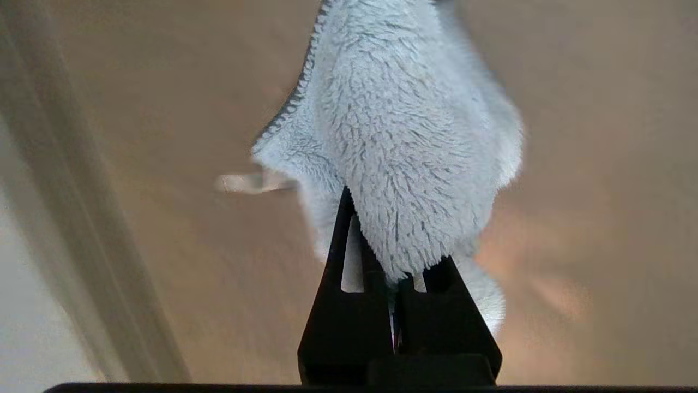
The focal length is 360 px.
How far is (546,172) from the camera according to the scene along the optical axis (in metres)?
0.240

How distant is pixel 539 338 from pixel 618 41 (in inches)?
8.72

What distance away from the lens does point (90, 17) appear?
0.238 metres

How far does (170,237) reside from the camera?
0.991ft

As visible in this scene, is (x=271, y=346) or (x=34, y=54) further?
(x=271, y=346)

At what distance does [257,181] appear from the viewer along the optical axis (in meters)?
0.267

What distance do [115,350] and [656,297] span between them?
1.490 feet

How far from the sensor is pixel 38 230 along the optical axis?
273mm

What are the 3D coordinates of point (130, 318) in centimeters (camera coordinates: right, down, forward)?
(-21.0, 11.2, 33.5)

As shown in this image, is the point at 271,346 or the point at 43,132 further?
the point at 271,346

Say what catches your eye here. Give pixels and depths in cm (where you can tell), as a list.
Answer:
- floor [164,109]: 25.5 cm
- cloth [403,148]

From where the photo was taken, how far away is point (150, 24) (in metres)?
0.234

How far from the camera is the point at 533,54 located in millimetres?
215

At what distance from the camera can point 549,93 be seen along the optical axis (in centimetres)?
22.2

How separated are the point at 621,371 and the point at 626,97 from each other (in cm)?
22.2

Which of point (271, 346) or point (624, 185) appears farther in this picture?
point (271, 346)

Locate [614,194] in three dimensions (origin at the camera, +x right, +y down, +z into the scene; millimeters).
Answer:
(179, -5, 238)
